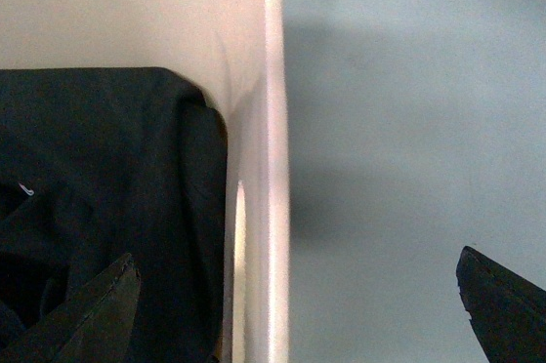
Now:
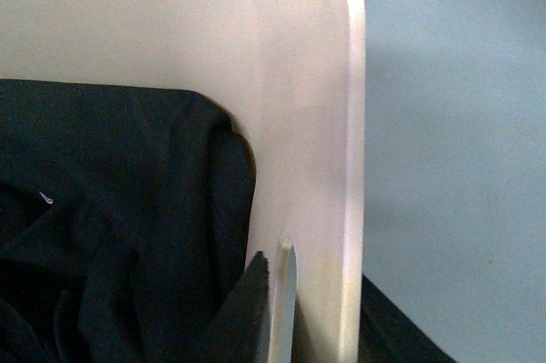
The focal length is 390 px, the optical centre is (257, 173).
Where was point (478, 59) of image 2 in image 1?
[458, 42]
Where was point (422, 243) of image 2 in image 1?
[400, 235]
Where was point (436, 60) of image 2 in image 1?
[413, 43]
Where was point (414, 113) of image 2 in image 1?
[391, 99]
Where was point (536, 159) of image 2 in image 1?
[521, 146]
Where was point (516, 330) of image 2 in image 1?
hidden
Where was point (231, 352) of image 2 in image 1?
on the gripper
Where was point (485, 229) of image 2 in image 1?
[468, 220]
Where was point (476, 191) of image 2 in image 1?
[457, 180]
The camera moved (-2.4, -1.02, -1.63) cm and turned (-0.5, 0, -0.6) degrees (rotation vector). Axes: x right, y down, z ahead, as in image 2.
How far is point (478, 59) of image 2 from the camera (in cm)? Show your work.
In image 1: (458, 42)
Lens distortion: small
With the camera's turn undone = (458, 42) rotated by (0.5, 0, 0.6) degrees = (460, 40)
Parallax in y = 40 - 59 = -19 px
Pixels from centre = 40 - 173 = -133 px
Depth = (focal length * move down - pixels from centre * move ahead) / parallax = (390 * (-1.02) - (-133) * (-1.63)) / (-19) = (-397.8 - 216.79) / (-19) = -614.59 / (-19) = 32.3 cm
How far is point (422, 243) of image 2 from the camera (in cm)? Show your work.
In image 1: (400, 235)
Lens distortion: small
With the camera's turn undone = (400, 235) rotated by (0.5, 0, 0.6) degrees = (399, 233)
Parallax in x = 399 - 422 = -23 px
Pixels from centre = 399 - 257 = 142 px
Depth = (focal length * move right - pixels from centre * move ahead) / parallax = (390 * (-2.4) - 142 * (-1.63)) / (-23) = (-936 - (-231.46)) / (-23) = -704.54 / (-23) = 30.6 cm
